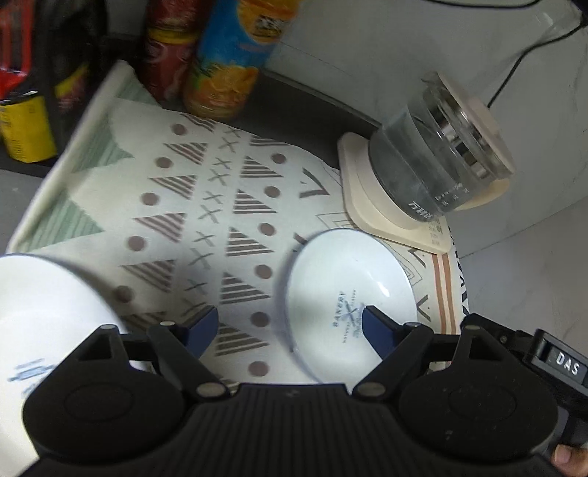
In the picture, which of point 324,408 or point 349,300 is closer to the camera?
point 324,408

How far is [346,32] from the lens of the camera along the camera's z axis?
0.851 ft

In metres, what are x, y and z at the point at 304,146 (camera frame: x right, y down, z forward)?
(0.016, -0.128, 0.340)

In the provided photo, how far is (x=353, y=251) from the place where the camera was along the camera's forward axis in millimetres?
298

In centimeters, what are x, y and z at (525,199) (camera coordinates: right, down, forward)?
(65.9, -12.7, 55.4)

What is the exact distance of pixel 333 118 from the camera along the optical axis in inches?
14.51

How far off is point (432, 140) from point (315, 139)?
0.163 m

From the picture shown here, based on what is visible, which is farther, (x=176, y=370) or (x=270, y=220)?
(x=270, y=220)

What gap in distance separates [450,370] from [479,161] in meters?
0.254

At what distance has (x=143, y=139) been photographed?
24.2cm

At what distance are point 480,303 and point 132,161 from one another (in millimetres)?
1106

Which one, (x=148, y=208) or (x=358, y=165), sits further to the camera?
(x=358, y=165)

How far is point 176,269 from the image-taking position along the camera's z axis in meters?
0.220

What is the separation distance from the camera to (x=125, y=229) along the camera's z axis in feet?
0.685

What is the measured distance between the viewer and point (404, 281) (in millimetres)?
304

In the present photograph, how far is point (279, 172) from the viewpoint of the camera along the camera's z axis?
30.7cm

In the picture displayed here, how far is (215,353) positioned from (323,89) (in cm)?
36.0

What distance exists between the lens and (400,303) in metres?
0.300

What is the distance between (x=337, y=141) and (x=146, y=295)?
0.323 metres

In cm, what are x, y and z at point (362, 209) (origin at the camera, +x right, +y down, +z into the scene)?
(8.5, -4.3, 32.2)

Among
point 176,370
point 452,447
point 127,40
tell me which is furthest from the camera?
point 127,40

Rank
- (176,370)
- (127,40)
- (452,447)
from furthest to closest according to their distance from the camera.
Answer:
(127,40)
(176,370)
(452,447)

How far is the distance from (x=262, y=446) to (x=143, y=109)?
310 millimetres
